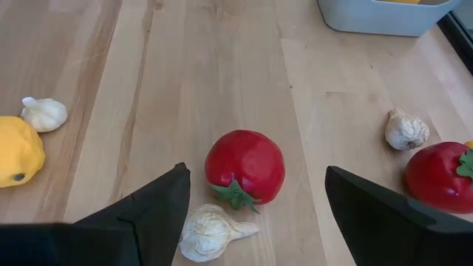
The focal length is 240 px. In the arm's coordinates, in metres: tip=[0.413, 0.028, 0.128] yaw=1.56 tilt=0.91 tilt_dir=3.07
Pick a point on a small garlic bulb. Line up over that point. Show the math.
Small garlic bulb: at (45, 111)
Where the gripper would land: (240, 225)
Offset right in the image ≈ -0.191 m
Offset up in the image ≈ 0.099 m
Image right, in the arm's axes = (cos(yaw), sin(yaw)) = (cos(1.56), sin(1.56)) = (0.011, 1.000)
Image up, in the arm's axes = (-sin(yaw), cos(yaw)) = (-1.000, 0.011)
Move = offset right · image right + offset up · image up = -0.191 · (0.011, 1.000) + 0.099 · (-1.000, 0.011) = (-0.101, -0.190) m
Target = tip + move = (0.413, 0.028) + (-0.101, -0.190) = (0.312, -0.162) m
Distance to move = √((-0.101)² + (-0.190)²) = 0.215 m
Lined up to begin with (within 0.02 m)? 0.215 ≥ 0.02, so no
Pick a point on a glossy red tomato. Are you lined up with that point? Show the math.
Glossy red tomato: at (245, 161)
Where the gripper would land: (240, 225)
Offset right in the image ≈ 0.002 m
Offset up in the image ≈ 0.039 m
Image right, in the arm's axes = (cos(yaw), sin(yaw)) = (cos(1.56), sin(1.56)) = (0.011, 1.000)
Image up, in the arm's axes = (-sin(yaw), cos(yaw)) = (-1.000, 0.011)
Move = offset right · image right + offset up · image up = 0.002 · (0.011, 1.000) + 0.039 · (-1.000, 0.011) = (-0.039, 0.002) m
Target = tip + move = (0.413, 0.028) + (-0.039, 0.002) = (0.374, 0.030) m
Distance to move = √((-0.039)² + 0.002²) = 0.039 m
Lined up (within 0.02 m)? 0.039 ≥ 0.02, so no
